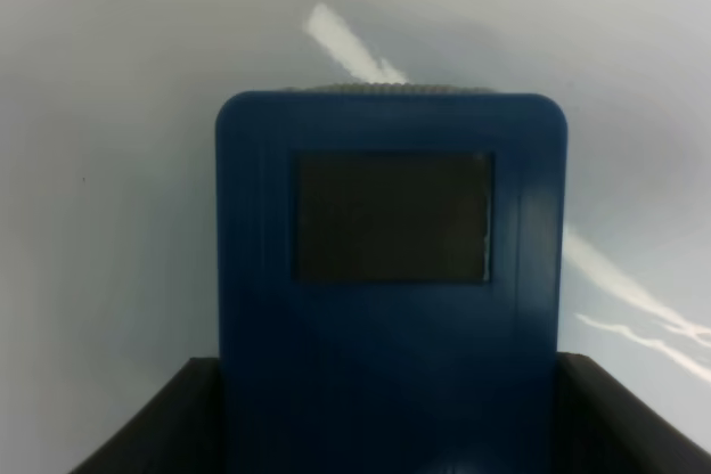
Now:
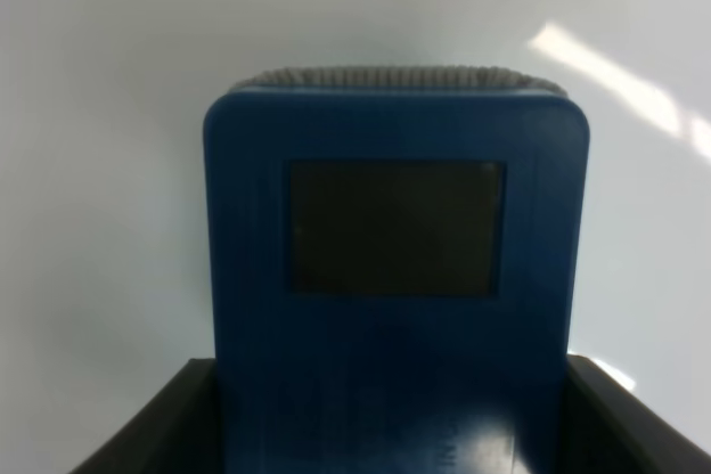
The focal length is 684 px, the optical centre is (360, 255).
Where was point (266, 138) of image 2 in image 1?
moved
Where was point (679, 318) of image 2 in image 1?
out of view
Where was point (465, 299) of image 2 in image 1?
moved
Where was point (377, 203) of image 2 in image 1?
moved
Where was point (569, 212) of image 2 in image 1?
moved
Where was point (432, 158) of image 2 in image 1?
moved
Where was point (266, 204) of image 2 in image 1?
moved
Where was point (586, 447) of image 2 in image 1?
on the gripper
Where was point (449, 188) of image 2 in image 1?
moved
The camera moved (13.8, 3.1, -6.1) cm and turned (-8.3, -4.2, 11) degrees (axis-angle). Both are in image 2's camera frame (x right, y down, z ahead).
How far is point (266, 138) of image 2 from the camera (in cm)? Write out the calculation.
Same point in image 1: it moved, so can't triangulate
Depth by eye ~ 10.0 cm
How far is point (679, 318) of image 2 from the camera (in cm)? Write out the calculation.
Same point in image 1: out of view, so can't triangulate
Depth by eye ~ 18.8 cm
